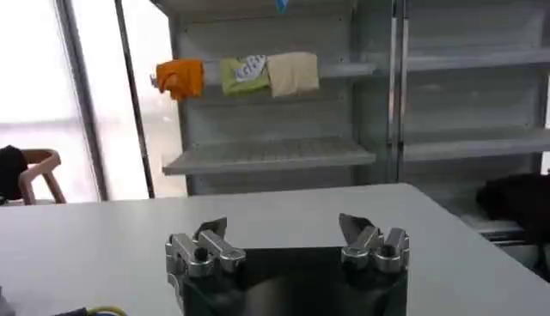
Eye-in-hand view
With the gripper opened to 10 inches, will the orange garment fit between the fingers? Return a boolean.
True
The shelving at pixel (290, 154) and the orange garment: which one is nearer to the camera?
The orange garment
